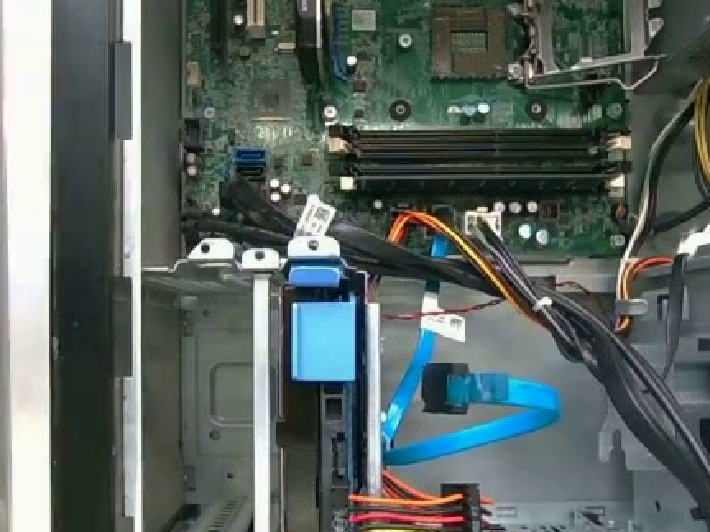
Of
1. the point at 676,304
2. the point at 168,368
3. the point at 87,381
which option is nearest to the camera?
the point at 87,381

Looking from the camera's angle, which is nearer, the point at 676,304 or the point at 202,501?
the point at 676,304

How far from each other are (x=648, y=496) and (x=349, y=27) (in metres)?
0.30

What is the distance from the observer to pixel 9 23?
39.2 cm

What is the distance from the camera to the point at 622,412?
0.26 metres

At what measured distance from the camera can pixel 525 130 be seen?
14.42 inches

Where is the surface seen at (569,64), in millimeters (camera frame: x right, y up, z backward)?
(119, 111, -376)

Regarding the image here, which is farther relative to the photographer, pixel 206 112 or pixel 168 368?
pixel 206 112

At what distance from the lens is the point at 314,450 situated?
21.9 centimetres

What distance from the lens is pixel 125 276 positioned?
20.7 centimetres

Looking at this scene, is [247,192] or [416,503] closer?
[416,503]

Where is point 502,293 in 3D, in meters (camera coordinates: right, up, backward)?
(0.069, -0.013, -0.313)

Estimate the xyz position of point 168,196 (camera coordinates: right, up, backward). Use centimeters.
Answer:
(-9.5, 3.5, -33.2)

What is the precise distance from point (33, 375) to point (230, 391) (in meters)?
0.12

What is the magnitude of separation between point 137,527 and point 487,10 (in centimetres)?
32.1

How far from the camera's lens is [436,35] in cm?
37.7

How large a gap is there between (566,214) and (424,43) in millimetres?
124

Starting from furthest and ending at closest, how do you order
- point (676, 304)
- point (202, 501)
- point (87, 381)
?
point (202, 501) > point (676, 304) > point (87, 381)

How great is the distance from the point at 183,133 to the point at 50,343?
0.18m

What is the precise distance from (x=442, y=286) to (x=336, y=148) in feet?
0.31

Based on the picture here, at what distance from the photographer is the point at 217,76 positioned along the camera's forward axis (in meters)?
0.37

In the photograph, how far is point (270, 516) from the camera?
21.6 cm

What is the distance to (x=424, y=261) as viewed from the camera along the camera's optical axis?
0.30 meters
